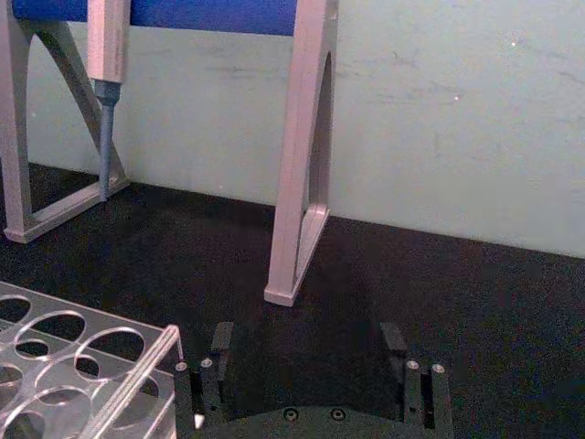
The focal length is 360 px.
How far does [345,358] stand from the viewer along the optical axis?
0.854 feet

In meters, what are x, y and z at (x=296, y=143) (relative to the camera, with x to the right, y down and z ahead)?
(0.005, -0.057, 0.267)

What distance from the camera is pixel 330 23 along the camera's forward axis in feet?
0.86

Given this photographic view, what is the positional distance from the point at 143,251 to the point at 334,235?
0.20m

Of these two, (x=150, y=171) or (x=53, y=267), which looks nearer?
(x=53, y=267)

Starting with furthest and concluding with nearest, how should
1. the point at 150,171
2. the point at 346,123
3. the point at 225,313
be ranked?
the point at 150,171
the point at 346,123
the point at 225,313

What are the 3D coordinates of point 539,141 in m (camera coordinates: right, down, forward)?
(0.249, -0.078, 0.356)

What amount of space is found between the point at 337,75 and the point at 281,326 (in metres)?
0.26

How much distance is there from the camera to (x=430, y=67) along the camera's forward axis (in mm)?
352

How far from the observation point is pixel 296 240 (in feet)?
0.94

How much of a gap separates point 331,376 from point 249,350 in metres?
0.06

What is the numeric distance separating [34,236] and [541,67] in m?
0.52

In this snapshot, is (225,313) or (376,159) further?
(376,159)

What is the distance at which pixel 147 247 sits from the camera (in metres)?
0.37

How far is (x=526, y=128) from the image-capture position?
35.4 centimetres

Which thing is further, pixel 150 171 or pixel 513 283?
pixel 150 171

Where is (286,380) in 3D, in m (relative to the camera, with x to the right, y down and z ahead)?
(-0.002, 0.109, 0.243)

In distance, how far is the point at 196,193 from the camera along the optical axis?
48.2 centimetres

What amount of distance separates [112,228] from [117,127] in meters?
0.16

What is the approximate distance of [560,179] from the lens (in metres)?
0.36

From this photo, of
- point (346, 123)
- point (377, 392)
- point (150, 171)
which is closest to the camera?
point (377, 392)

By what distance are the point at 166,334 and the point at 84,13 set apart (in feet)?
0.90

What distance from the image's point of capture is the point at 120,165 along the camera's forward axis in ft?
1.56
